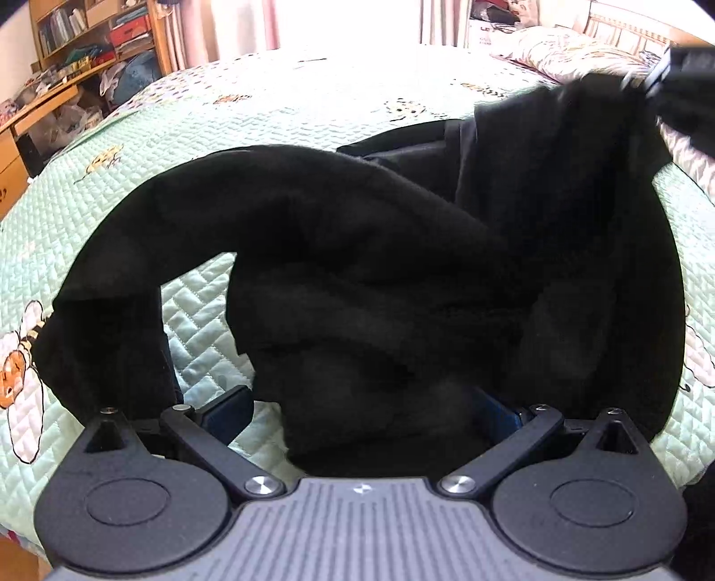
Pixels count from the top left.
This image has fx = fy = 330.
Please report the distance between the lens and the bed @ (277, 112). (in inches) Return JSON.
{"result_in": 19.4}

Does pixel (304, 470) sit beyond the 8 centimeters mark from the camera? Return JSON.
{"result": true}

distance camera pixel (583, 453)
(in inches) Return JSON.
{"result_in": 2.5}

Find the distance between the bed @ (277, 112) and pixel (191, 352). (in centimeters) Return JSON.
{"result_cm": 47.2}

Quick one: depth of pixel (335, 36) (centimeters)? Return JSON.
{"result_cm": 172.8}

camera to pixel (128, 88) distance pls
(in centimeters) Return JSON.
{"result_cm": 135.7}

